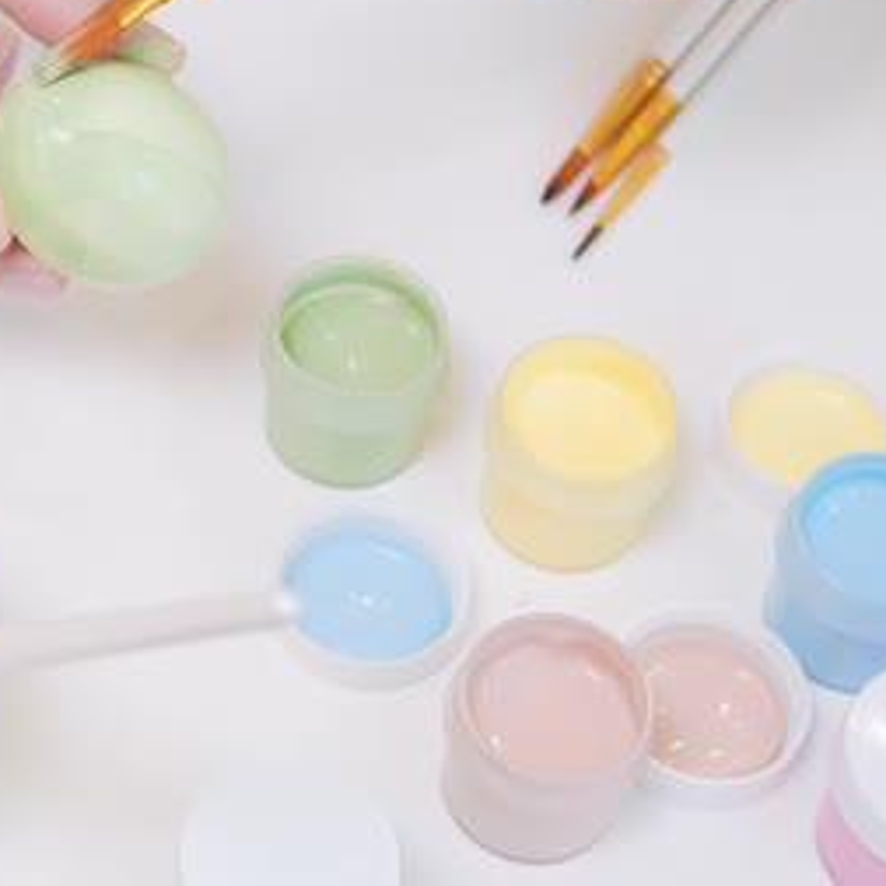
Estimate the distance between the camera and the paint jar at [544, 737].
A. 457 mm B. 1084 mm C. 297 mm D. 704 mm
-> D.
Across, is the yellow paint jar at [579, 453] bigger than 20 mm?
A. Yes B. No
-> A.
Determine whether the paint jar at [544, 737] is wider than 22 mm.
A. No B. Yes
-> B.
